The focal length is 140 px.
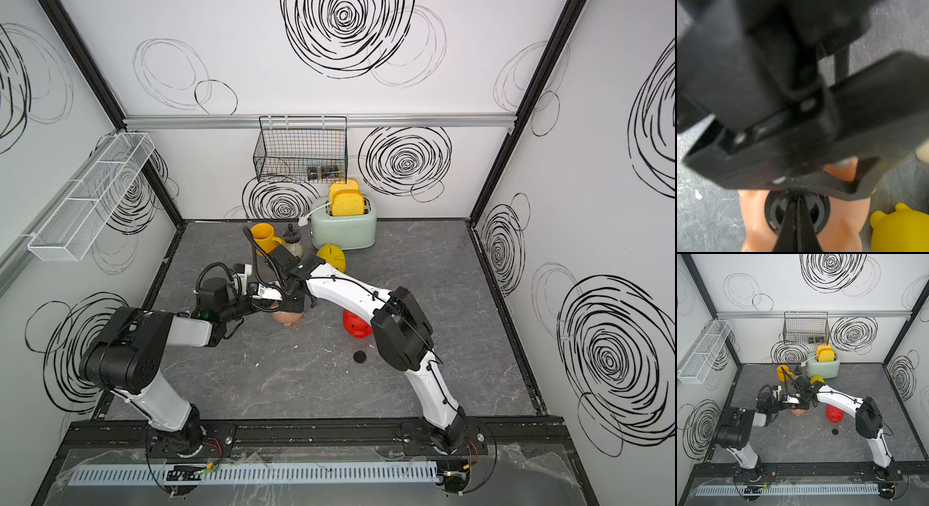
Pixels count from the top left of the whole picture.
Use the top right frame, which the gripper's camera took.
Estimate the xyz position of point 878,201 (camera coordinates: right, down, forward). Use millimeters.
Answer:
(121, 115, 236)

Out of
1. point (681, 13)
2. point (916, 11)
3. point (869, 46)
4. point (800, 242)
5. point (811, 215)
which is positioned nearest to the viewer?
point (800, 242)

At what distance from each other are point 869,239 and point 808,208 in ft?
0.711

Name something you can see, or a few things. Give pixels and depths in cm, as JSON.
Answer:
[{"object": "black plug", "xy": [779, 209], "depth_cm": 9.1}]

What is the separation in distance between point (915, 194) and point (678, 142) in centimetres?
36.6

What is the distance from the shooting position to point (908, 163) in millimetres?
249

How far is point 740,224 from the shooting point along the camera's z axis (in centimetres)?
17.5

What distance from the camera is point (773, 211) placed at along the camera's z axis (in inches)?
3.56

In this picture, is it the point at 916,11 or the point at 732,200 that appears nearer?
the point at 732,200

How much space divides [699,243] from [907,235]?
0.837 ft

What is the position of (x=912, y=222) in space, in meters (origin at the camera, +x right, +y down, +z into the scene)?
(0.148, 0.122, 0.201)

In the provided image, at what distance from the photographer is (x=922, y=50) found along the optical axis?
0.790 feet

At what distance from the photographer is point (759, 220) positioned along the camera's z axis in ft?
0.312

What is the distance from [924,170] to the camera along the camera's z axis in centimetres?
26.1

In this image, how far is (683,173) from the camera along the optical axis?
15.2 cm

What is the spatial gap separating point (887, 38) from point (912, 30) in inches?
2.00

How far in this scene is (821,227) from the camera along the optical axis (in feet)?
0.298

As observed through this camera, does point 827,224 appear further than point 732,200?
No
